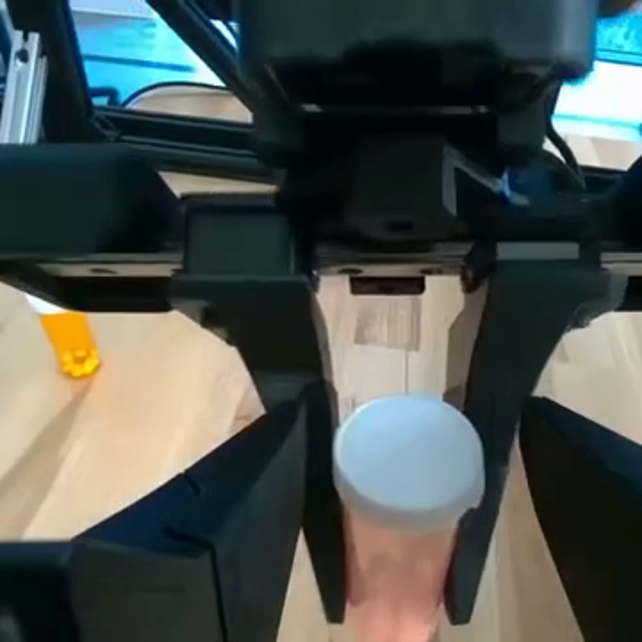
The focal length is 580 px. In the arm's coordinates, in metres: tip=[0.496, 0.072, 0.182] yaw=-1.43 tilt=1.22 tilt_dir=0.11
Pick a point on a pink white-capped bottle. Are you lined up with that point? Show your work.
Pink white-capped bottle: pixel (405, 443)
Going straight down, the gripper lands at: (424, 419)
Offset right in the picture ~ -0.004 m
Offset up in the picture ~ -0.007 m
Picture right, in the arm's axes = (cos(yaw), sin(yaw)) = (cos(-1.43), sin(-1.43)) = (0.140, -0.990)
Picture up, in the arm's axes = (-sin(yaw), cos(yaw)) = (0.990, 0.140)
Move = offset right * picture right + offset up * picture up = -0.004 * (0.140, -0.990) + (-0.007) * (0.990, 0.140) = (-0.007, 0.003) m
Target = tip + move = (0.496, 0.072) + (-0.007, 0.003) = (0.489, 0.075) m
Distance to move = sqrt((-0.007)**2 + 0.003**2) = 0.008 m
Lined up (within 0.02 m)? 0.008 < 0.02, so yes
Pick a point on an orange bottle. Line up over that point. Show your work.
Orange bottle: pixel (65, 323)
Going straight down, the gripper lands at: (424, 419)
Offset right in the picture ~ -0.166 m
Offset up in the picture ~ 0.166 m
Picture right, in the arm's axes = (cos(yaw), sin(yaw)) = (cos(-1.43), sin(-1.43)) = (0.140, -0.990)
Picture up, in the arm's axes = (-sin(yaw), cos(yaw)) = (0.990, 0.140)
Move = offset right * picture right + offset up * picture up = -0.166 * (0.140, -0.990) + 0.166 * (0.990, 0.140) = (0.141, 0.188) m
Target = tip + move = (0.496, 0.072) + (0.141, 0.188) = (0.637, 0.260) m
Distance to move = sqrt(0.141**2 + 0.188**2) = 0.235 m
Lined up before the move (within 0.02 m)? 0.235 >= 0.02, so no
